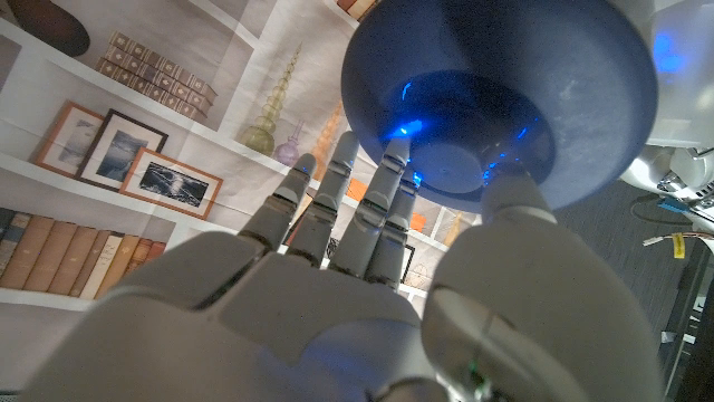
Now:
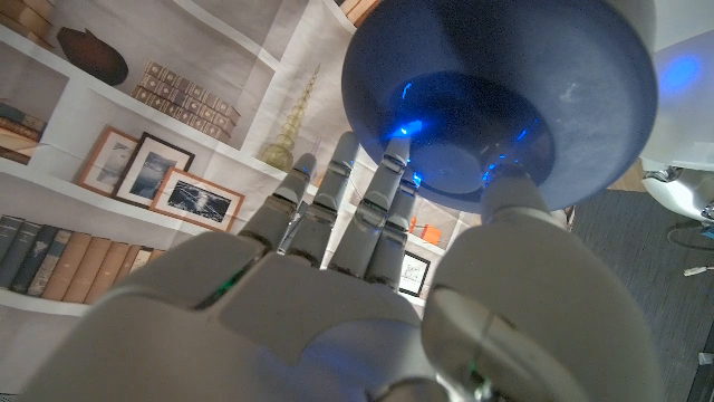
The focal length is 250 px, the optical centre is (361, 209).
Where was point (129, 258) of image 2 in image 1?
[98, 244]
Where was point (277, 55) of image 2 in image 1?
[255, 31]
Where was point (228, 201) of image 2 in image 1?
[205, 185]
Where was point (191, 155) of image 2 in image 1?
[164, 135]
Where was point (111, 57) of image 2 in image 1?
[70, 25]
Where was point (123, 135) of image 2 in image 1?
[86, 112]
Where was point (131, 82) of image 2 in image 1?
[93, 53]
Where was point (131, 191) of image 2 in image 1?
[97, 172]
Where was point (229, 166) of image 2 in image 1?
[205, 148]
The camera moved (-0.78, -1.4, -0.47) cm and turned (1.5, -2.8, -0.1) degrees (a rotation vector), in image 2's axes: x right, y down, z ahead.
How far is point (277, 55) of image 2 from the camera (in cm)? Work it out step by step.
Match in image 1: (255, 31)
Lens distortion: small, but non-square pixels can throw off triangulation
Depth by eye ≈ 44.8 cm
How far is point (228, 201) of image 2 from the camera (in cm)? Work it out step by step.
Match in image 1: (205, 185)
Lens distortion: small
Corrected for the turn = (205, 185) rotated by (-1.5, 2.8, 0.1) degrees = (222, 192)
Parallax in y = 192 - 201 = -9 px, too small to triangulate
Depth by eye ≈ 44.7 cm
